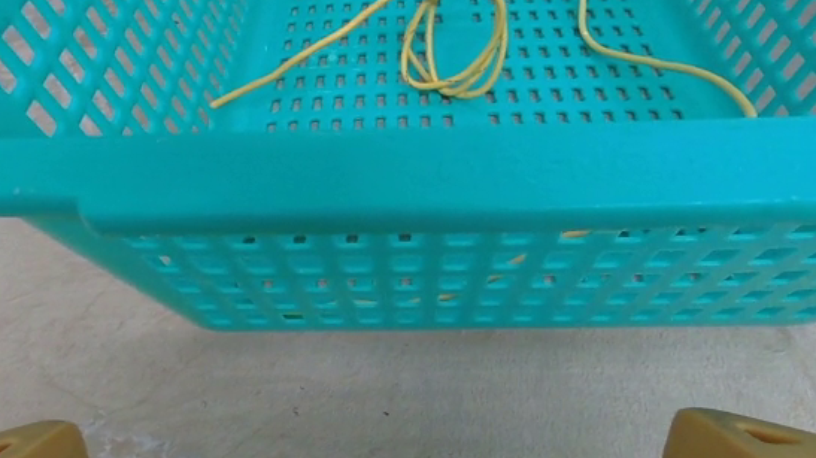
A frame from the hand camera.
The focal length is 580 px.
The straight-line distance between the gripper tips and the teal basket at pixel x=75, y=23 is 13 cm.
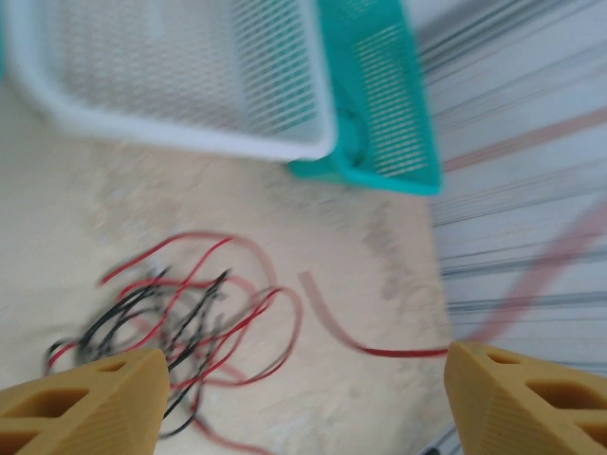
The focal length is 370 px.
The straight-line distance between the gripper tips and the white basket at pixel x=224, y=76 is 40 cm.
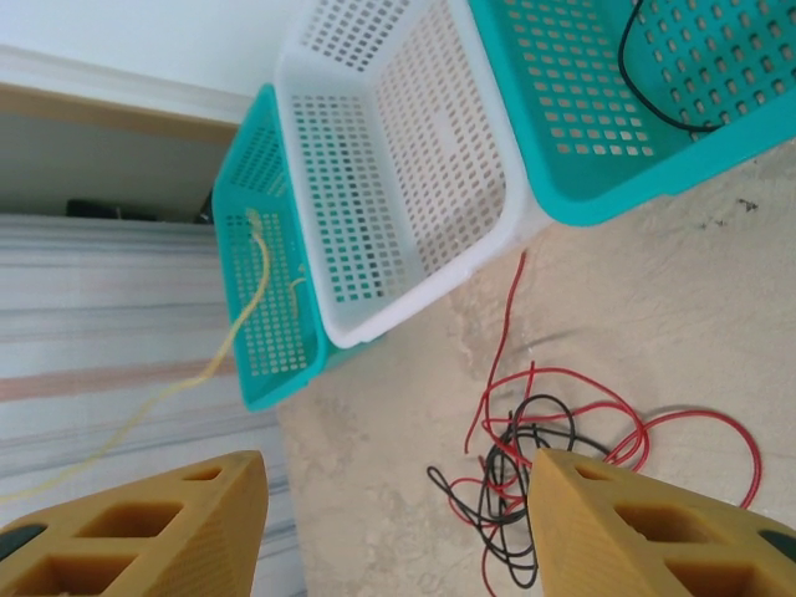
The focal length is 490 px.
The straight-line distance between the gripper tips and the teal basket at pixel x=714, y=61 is 32 cm.
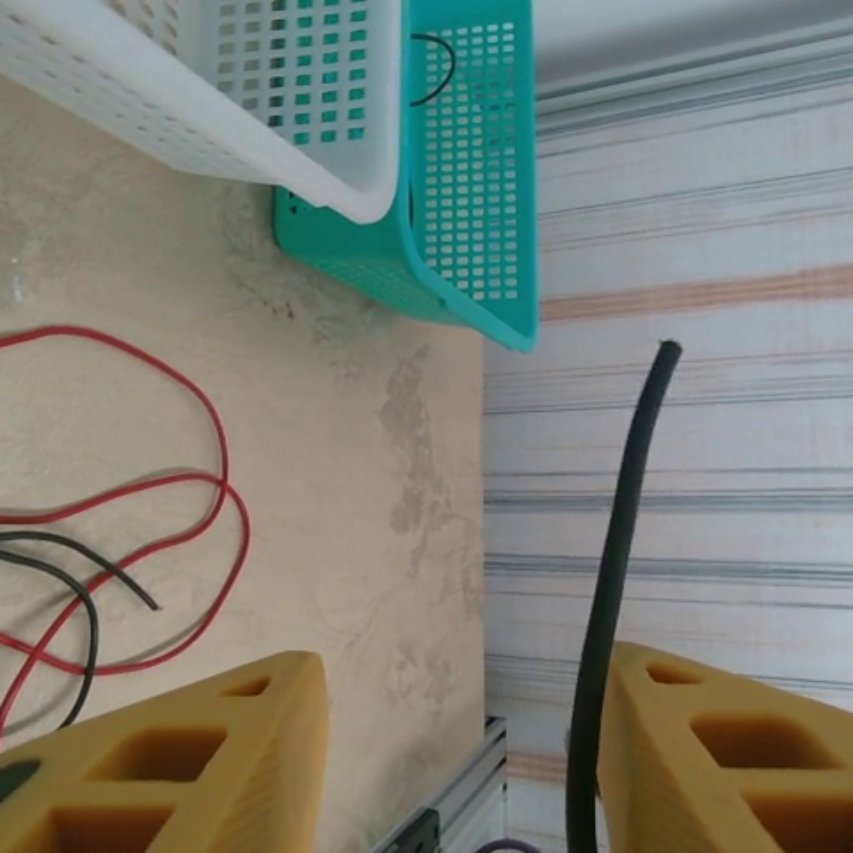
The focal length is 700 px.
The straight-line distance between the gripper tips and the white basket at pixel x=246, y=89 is 35 cm.
